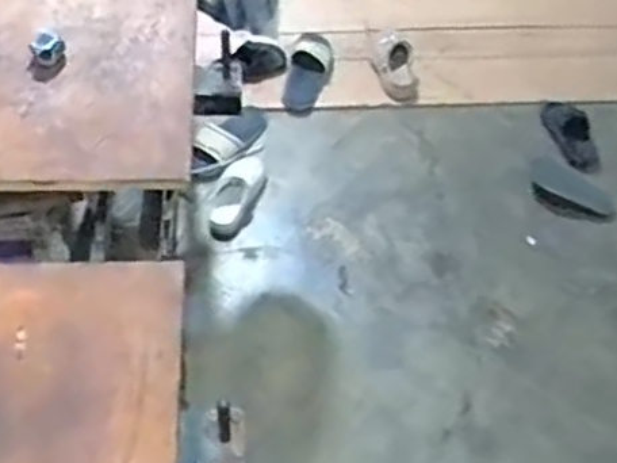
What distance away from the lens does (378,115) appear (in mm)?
2363

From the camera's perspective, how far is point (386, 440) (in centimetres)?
160.4

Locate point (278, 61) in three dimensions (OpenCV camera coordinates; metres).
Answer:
(-0.092, -0.515, 2.285)

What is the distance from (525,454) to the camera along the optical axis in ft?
5.282

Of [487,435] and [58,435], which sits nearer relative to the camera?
[58,435]

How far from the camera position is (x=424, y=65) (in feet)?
7.726

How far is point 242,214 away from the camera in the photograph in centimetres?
194.2

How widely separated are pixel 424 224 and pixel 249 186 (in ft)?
1.558

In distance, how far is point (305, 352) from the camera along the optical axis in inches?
71.83

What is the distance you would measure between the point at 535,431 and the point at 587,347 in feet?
0.828

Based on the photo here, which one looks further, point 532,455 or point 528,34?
point 528,34

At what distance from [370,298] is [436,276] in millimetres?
176

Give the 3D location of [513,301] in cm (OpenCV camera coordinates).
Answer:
(50.3, 17.1, 186.5)

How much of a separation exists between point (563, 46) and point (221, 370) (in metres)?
1.629

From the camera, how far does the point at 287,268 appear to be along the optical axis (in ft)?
6.342

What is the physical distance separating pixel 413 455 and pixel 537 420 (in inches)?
11.34

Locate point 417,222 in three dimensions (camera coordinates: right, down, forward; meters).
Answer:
(0.291, -0.023, 2.021)

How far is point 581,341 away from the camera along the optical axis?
69.38 inches

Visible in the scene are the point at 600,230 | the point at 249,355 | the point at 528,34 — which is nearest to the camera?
the point at 249,355

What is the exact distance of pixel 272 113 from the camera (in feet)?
7.210

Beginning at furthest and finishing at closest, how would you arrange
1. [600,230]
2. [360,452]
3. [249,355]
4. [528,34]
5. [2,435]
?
[528,34] → [600,230] → [249,355] → [360,452] → [2,435]

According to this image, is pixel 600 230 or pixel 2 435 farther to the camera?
pixel 600 230

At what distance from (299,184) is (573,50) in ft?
3.894
